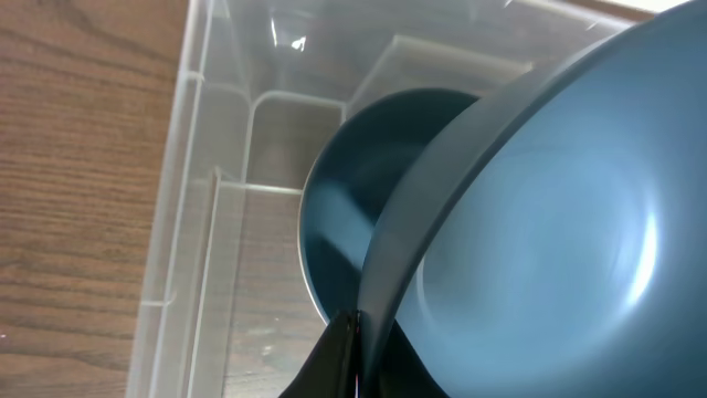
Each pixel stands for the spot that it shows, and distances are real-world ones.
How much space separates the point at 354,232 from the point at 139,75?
0.192 metres

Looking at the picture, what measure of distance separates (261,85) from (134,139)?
0.315 feet

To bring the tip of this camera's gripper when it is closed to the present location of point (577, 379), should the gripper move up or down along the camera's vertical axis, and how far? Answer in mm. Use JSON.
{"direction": "down", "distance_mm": 41}

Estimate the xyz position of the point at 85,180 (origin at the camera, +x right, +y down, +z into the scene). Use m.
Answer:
(-0.177, -0.012, 0.232)

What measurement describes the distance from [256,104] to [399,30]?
14.0cm

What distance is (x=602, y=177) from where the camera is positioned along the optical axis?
12.6cm

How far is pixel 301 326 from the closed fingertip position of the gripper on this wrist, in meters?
0.172

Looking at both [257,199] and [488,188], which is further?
[257,199]

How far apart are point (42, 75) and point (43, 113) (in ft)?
0.085

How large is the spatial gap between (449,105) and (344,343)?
6.24 inches

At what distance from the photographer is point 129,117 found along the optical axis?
0.802 ft

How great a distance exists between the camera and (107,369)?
221 mm

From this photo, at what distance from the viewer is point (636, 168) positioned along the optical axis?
12.5cm

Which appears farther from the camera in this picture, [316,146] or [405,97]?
[316,146]

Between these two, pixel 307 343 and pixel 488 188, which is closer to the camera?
pixel 488 188

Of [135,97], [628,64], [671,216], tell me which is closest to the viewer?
[628,64]

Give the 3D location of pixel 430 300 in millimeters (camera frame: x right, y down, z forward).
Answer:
(27, 37, 132)

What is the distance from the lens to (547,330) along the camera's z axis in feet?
0.461

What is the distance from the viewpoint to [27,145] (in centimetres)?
22.7

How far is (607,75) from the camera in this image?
10.4 cm

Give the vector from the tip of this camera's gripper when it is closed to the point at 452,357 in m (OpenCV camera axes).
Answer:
(0.038, 0.028, 0.044)

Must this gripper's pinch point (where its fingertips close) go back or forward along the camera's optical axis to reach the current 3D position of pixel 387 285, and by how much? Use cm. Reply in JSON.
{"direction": "back", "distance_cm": 1.8}

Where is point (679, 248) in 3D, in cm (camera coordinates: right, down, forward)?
(12.0, 1.8, 13.1)

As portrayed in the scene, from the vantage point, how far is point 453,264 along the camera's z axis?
0.129 m

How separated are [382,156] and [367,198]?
0.024 metres

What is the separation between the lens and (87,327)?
221mm

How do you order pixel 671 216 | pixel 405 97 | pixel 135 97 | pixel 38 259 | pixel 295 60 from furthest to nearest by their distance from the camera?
1. pixel 295 60
2. pixel 135 97
3. pixel 38 259
4. pixel 405 97
5. pixel 671 216
